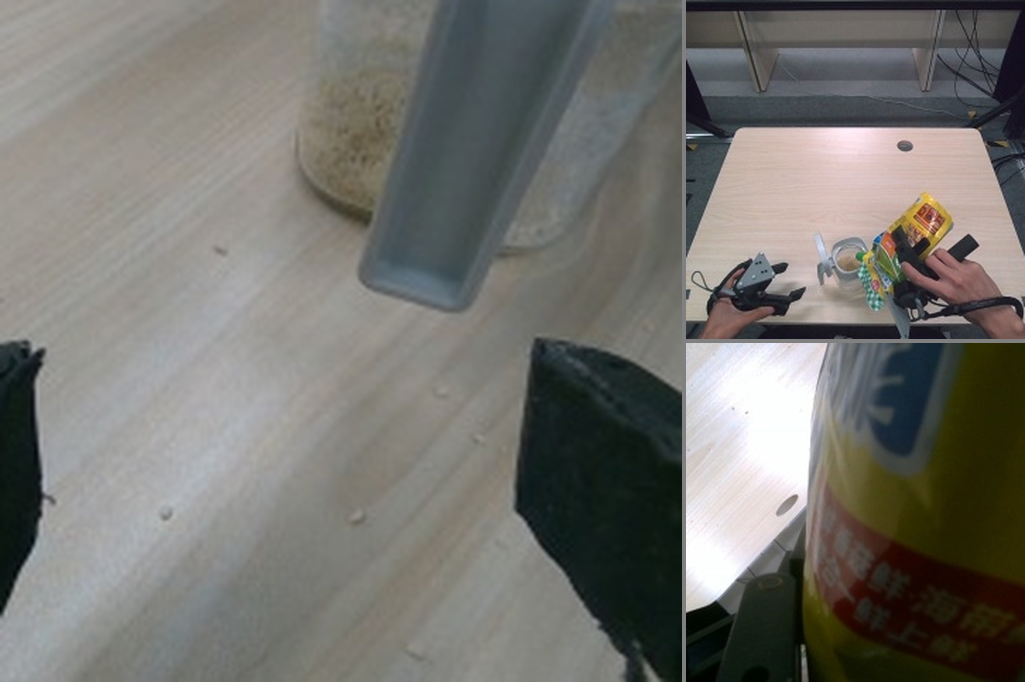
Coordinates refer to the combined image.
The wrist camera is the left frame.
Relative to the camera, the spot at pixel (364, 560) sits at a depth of 0.14 metres.
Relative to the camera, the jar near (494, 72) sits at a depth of 0.11 metres.
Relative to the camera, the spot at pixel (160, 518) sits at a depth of 0.13 metres.
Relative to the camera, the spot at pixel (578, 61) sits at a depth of 0.11 metres.
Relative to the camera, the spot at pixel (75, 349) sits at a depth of 0.15 metres.
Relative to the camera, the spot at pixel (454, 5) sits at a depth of 0.11 metres.
